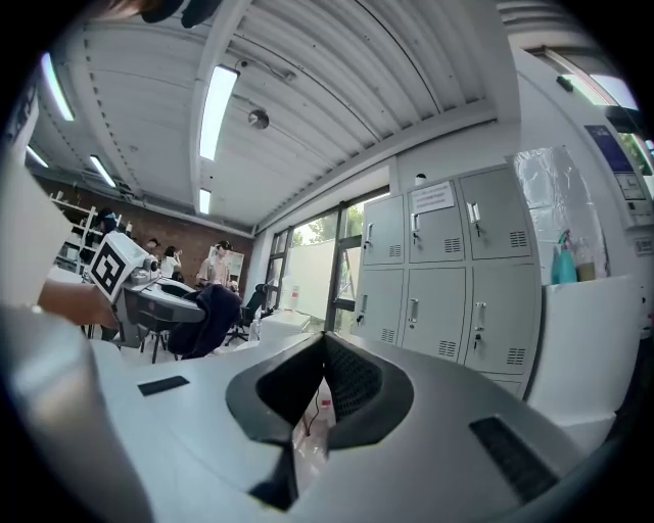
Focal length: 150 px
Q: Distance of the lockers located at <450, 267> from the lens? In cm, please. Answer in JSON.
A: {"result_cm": 58.6}
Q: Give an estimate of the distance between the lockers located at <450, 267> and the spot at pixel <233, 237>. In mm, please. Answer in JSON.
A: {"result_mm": 5113}
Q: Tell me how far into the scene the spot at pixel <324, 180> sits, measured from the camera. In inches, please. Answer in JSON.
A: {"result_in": 86.6}
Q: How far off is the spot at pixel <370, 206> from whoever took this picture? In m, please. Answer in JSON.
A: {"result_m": 1.026}
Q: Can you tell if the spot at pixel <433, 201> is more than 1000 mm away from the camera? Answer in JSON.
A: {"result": false}
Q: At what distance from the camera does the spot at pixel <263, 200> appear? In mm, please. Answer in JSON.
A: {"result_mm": 3151}
